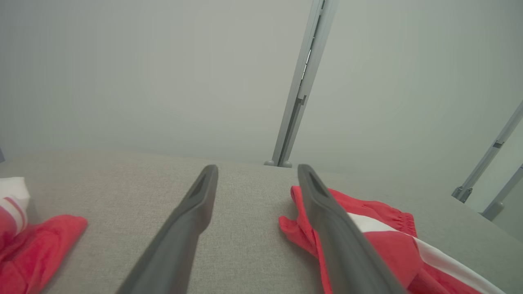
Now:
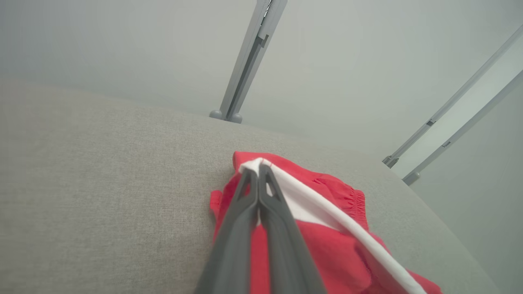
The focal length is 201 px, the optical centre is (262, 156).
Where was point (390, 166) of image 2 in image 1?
[463, 199]
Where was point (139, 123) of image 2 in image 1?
[221, 173]
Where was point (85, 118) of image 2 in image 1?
[189, 173]
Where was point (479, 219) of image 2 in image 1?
out of view
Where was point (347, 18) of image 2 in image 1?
[373, 68]
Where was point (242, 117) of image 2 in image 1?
[291, 163]
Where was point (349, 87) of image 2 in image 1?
[390, 123]
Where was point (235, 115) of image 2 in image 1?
[285, 162]
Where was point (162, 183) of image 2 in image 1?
[242, 211]
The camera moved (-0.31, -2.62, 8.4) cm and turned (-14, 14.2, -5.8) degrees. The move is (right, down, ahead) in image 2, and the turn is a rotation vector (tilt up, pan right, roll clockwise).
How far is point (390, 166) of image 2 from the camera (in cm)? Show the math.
Match in image 1: (463, 199)
Lens distortion: too large to triangulate
Depth ≈ 116.3 cm
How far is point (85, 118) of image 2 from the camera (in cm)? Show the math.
Match in image 1: (189, 173)
Lens distortion: too large to triangulate
Depth ≈ 23.3 cm
